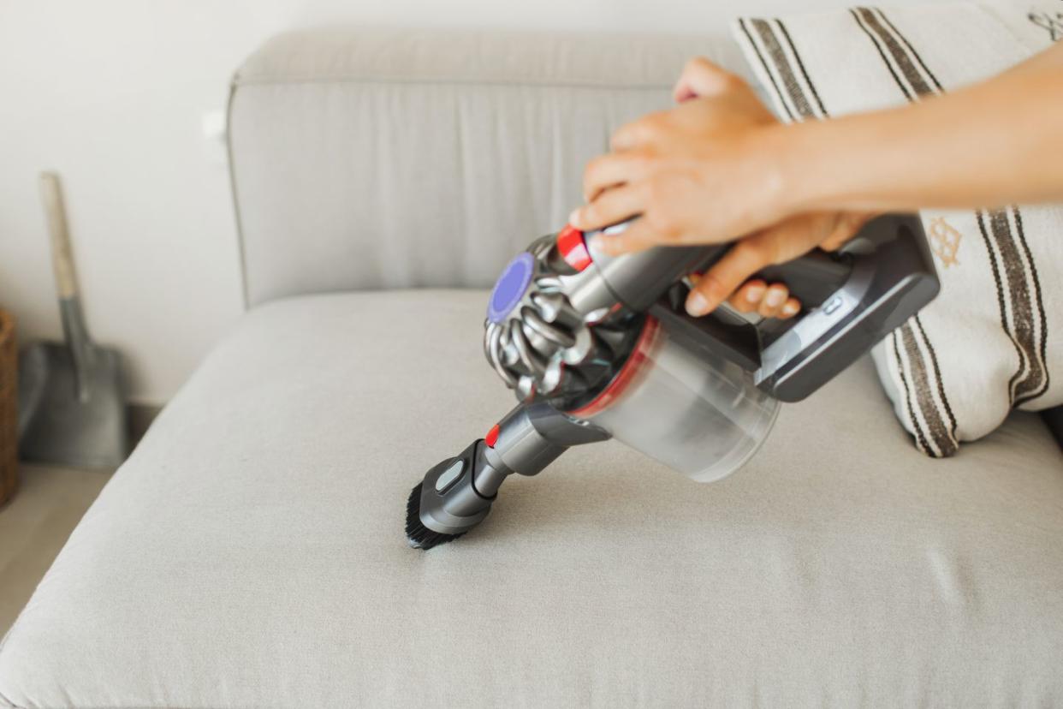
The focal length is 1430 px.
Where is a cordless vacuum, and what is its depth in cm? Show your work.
Position in the image: (662, 360)
Opposite edges: (411, 496), (929, 265)
Size in the image = sqrt((929 - 411)^2 + (496 - 265)^2) = 567 px
Real size ≈ 44.0 cm
Distance = focal length * real size / size in the image = 1430 * 44.0 / 567 = 111.0 cm
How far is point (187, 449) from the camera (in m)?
1.379
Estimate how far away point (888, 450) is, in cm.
138.5
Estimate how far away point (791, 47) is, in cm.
152.7
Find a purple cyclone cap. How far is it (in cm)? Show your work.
Position in the image: (510, 287)
Opposite edges: (491, 321), (530, 254)
Size in the image = sqrt((530 - 491)^2 + (321 - 254)^2) = 78 px
Real size ≈ 5.9 cm
Distance = focal length * real size / size in the image = 1430 * 5.9 / 78 = 108.2 cm
